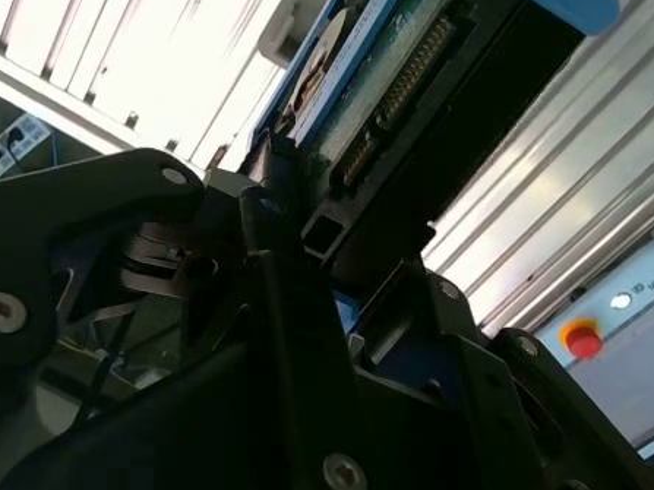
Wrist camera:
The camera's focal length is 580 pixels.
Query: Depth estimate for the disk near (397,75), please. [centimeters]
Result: Approximately 12.2 centimeters.
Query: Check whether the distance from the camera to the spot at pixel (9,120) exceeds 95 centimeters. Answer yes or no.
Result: Yes.
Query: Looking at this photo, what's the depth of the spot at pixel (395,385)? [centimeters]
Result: Approximately 9.5 centimeters.
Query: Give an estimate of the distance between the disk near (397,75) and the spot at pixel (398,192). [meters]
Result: Approximately 0.025 meters.
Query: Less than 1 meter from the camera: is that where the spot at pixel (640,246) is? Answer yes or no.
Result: Yes.
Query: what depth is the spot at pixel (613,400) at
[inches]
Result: Approximately 24.5 inches.
